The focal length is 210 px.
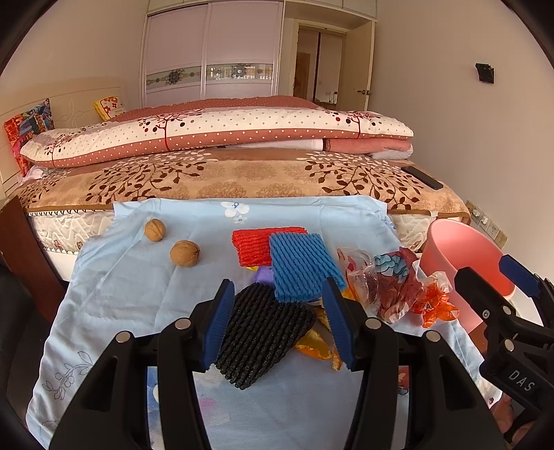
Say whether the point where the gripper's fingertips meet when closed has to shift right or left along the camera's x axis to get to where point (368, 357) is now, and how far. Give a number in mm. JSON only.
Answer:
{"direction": "right", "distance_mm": 33}

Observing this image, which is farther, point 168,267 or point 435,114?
point 435,114

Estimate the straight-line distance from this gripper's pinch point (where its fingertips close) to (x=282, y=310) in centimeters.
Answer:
6.9

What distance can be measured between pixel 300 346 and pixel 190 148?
63.2 cm

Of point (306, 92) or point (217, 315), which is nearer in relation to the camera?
point (217, 315)

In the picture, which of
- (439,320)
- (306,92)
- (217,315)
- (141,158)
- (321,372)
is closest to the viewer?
(217,315)

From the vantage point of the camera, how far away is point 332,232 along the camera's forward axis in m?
0.338

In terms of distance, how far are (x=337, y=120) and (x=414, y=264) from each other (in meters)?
0.538

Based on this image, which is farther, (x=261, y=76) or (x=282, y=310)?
(x=261, y=76)

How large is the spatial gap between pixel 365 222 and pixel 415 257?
0.172 m

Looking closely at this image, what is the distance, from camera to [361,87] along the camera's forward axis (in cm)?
214.2

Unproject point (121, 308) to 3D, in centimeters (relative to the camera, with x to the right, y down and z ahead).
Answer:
(-17.9, 9.2, 18.2)

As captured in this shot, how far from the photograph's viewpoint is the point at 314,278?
167 millimetres

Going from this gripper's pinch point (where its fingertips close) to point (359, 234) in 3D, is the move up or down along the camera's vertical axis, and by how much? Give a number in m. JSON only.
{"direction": "up", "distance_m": 0.024}

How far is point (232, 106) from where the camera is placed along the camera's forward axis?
3.959ft

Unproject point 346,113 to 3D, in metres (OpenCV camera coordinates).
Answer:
(0.224, -0.376, 0.601)

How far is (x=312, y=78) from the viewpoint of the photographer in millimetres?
2835

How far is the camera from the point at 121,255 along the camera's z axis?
24.8 cm

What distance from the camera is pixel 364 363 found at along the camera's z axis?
0.062 meters

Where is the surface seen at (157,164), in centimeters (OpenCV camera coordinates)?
(-33.4, -17.7, 50.3)

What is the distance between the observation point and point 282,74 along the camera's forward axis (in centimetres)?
239.8

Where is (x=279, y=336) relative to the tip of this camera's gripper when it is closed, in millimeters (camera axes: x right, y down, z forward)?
(1, 55, 30)

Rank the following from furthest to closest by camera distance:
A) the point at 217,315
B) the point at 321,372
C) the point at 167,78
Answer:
the point at 167,78, the point at 321,372, the point at 217,315

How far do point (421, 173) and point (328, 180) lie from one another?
394mm

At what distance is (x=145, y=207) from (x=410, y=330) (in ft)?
1.421

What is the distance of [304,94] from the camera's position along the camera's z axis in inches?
118.27

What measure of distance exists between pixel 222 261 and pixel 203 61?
2.690 m
